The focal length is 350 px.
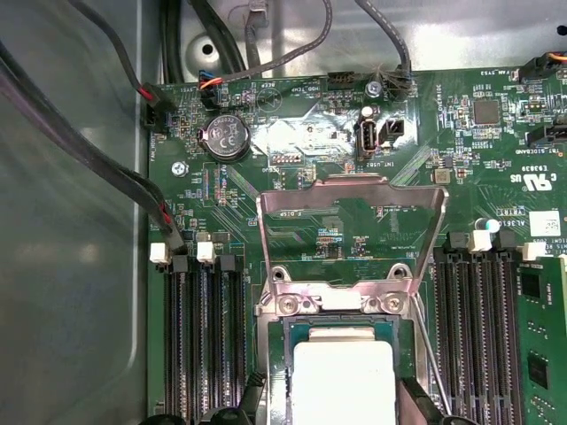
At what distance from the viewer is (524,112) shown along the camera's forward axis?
0.537 ft

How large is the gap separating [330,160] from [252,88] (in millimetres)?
49

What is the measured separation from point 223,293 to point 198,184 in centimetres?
5.1

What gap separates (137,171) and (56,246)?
54 millimetres

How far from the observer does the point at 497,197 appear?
0.16 m

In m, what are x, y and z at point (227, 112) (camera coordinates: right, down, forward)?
(-0.026, -0.048, 0.162)

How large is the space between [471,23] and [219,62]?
0.408ft

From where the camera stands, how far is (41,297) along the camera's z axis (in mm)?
118

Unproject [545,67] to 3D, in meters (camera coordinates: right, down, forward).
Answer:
(0.118, -0.068, 0.156)

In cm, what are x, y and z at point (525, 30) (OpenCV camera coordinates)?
(11.7, -9.1, 16.9)

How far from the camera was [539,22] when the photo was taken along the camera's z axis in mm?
170

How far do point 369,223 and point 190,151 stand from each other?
90 mm

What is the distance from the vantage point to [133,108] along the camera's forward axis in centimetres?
16.8

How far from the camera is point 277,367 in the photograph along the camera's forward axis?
0.16 metres

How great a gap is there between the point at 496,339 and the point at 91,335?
18.0 centimetres

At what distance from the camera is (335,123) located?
0.16m

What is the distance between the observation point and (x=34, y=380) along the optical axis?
0.11 meters

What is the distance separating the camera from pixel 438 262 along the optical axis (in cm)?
16.2
